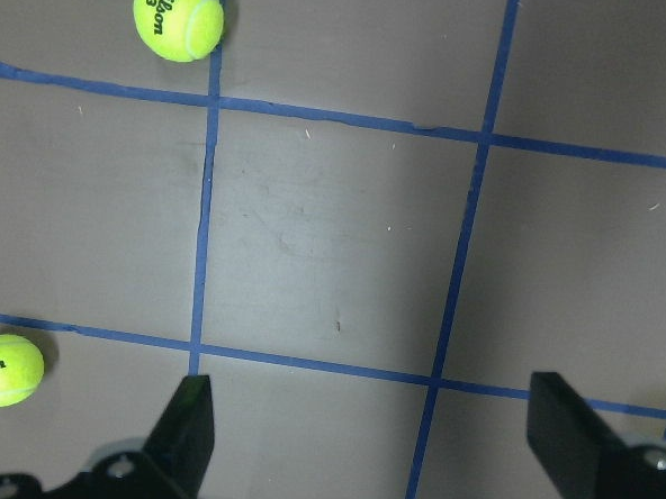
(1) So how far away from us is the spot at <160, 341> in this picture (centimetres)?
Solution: It's about 52.3cm away.
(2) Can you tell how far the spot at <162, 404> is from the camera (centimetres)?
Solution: Its depth is about 54.1cm.
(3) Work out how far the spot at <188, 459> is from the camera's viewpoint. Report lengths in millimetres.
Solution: Close to 120mm.
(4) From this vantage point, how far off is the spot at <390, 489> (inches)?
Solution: The camera is 21.9in from the spot at <390, 489>.
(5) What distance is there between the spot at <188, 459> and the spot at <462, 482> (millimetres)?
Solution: Looks like 502mm.
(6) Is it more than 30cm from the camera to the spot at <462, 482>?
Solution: Yes.
